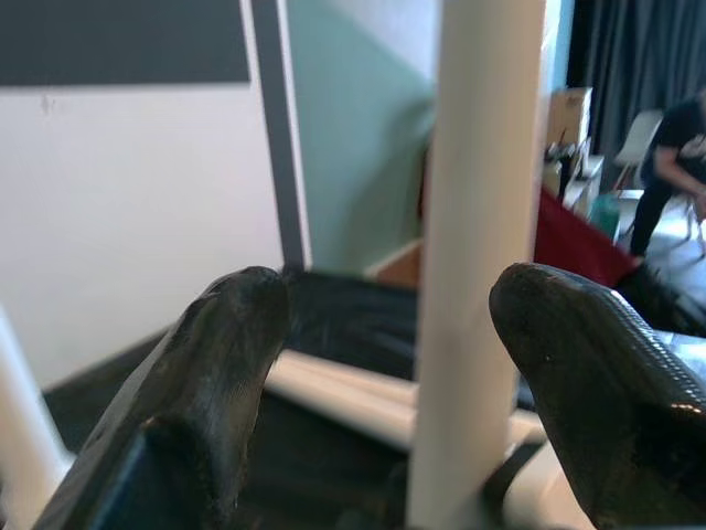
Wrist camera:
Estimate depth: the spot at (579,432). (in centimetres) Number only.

7.1

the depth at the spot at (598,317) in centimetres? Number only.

7.0

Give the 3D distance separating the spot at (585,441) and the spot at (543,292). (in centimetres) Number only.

2.6

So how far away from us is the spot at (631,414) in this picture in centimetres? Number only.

6.1

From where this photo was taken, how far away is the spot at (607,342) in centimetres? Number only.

6.6

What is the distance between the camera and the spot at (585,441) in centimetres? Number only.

7.0

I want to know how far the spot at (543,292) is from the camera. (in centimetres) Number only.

8.2

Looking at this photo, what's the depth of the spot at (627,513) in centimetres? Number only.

6.2

